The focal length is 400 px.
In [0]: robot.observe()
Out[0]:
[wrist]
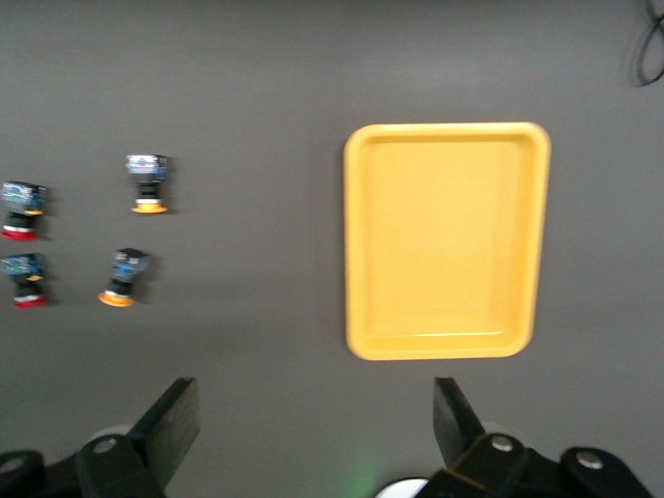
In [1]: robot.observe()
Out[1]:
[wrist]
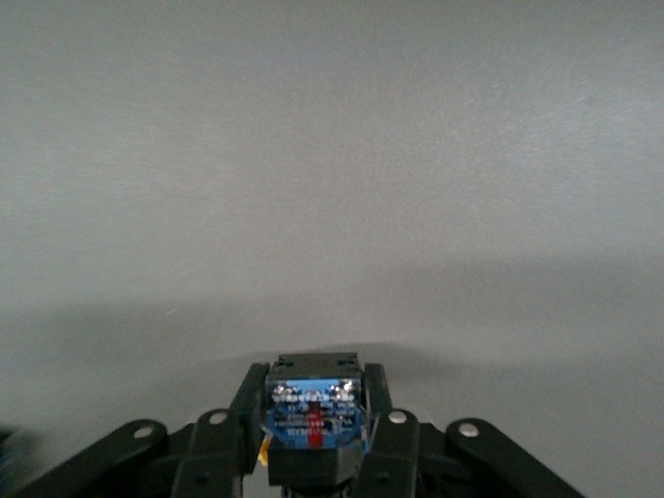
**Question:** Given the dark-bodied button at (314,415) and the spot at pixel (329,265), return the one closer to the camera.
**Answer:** The dark-bodied button at (314,415)

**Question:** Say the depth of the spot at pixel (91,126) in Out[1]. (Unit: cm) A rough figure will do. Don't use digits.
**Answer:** Nineteen centimetres

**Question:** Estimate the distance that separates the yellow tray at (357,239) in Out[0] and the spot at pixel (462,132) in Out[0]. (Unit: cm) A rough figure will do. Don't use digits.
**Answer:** Twenty centimetres

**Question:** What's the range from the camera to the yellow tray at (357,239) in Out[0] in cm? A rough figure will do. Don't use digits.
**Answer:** Fifty-five centimetres

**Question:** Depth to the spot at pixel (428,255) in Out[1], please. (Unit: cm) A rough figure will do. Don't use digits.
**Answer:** Nineteen centimetres

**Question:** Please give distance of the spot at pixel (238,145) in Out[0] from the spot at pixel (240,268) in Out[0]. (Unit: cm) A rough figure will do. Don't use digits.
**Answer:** Eighteen centimetres

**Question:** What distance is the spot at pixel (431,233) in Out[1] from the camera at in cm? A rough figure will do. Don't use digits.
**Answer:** Nineteen centimetres

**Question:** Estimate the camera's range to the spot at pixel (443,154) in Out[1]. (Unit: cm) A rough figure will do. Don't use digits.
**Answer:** Nineteen centimetres

